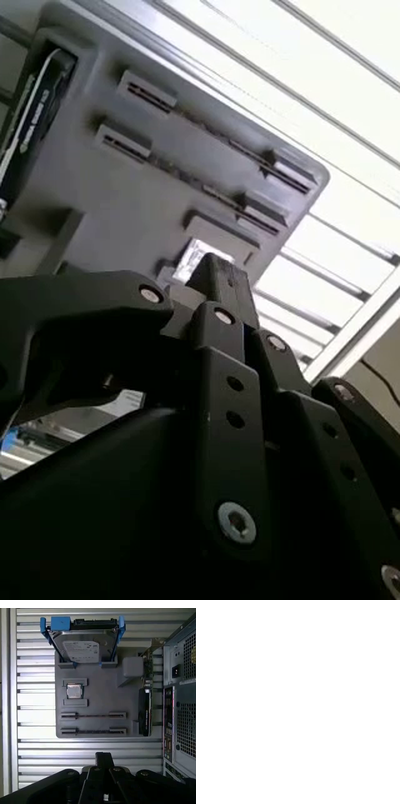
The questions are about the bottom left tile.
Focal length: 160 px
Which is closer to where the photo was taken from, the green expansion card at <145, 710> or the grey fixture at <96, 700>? green expansion card
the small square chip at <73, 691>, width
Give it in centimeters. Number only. 3.5
